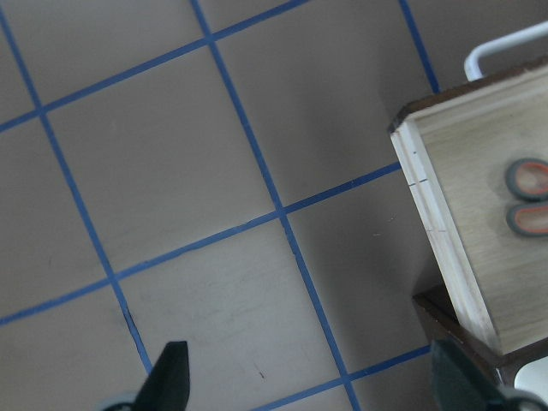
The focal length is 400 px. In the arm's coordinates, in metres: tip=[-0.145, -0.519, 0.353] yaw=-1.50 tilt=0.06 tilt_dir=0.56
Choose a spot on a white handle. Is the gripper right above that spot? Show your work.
White handle: at (532, 33)
Where the gripper would land: (293, 236)
Offset right in the image: about 0.223 m
Offset up in the image: about 0.206 m
Image right, in the arm's axes = (cos(yaw), sin(yaw)) = (cos(-1.50), sin(-1.50)) = (0.071, -0.997)
Image up, in the arm's axes = (-sin(yaw), cos(yaw)) = (0.997, 0.071)
Move = offset right * image right + offset up * image up = 0.223 * (0.071, -0.997) + 0.206 * (0.997, 0.071) = (0.221, -0.208) m
Goal = tip + move = (-0.145, -0.519) + (0.221, -0.208) = (0.076, -0.727) m
Length of the move = sqrt(0.221^2 + (-0.208)^2) = 0.303 m
Lined up (within 0.02 m)? 0.303 >= 0.02, so no
